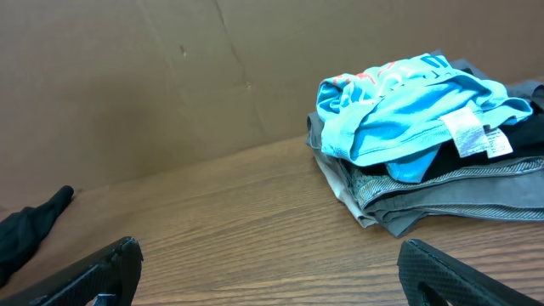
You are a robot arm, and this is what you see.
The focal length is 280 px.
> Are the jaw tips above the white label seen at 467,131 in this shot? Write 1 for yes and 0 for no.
0
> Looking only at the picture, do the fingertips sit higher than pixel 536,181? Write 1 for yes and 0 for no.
0
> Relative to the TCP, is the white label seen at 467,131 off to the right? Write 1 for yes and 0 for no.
1
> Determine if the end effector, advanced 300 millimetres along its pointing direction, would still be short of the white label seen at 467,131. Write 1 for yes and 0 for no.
0
